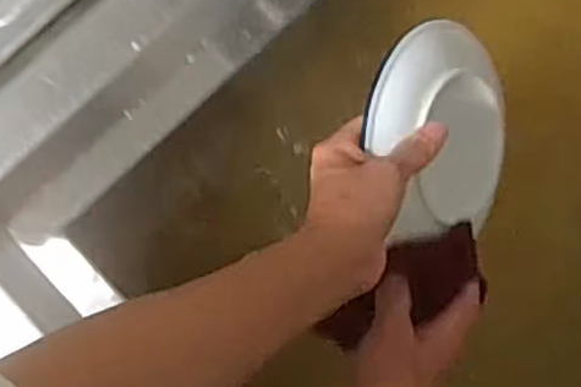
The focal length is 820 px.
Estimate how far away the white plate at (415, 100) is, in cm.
51.2
